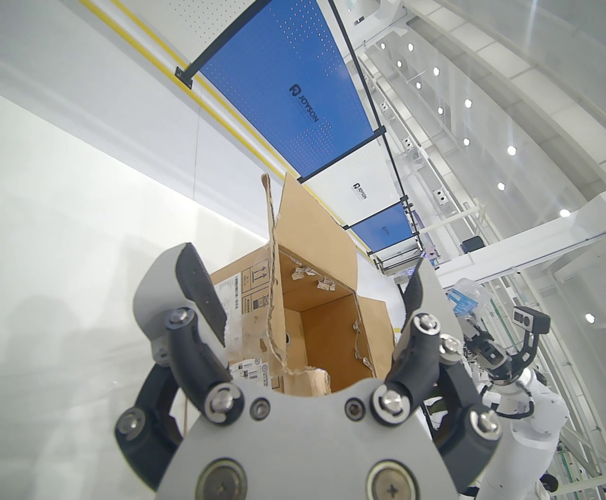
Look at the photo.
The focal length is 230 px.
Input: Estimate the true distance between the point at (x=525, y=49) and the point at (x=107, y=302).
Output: approximately 7.69 m
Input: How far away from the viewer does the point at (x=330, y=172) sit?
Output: approximately 2.68 m
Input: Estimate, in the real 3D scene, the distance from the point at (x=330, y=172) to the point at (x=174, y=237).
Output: approximately 2.53 m
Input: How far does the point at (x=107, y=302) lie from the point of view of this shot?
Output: approximately 0.26 m
